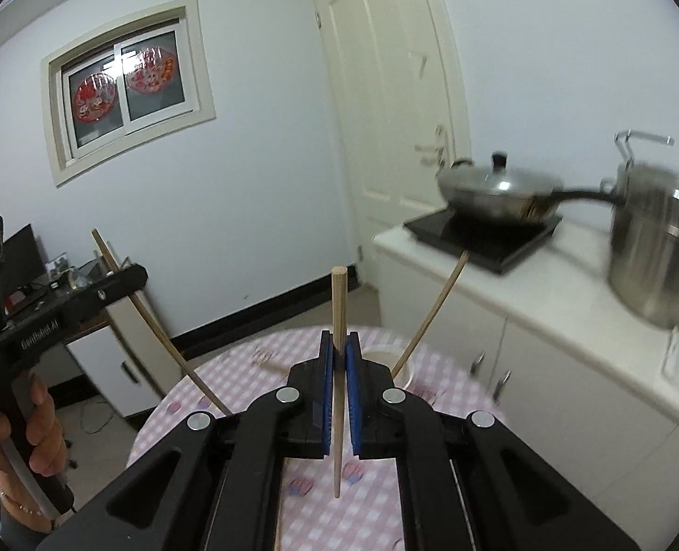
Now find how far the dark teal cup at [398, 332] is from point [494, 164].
There isn't a dark teal cup in this view.
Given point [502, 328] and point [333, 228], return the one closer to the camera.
The nearer one is point [502, 328].
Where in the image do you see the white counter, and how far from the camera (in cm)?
[547, 301], 38.6cm
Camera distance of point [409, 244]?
Around 65.5cm.
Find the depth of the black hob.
Close to 56.0cm.
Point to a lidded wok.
[496, 185]
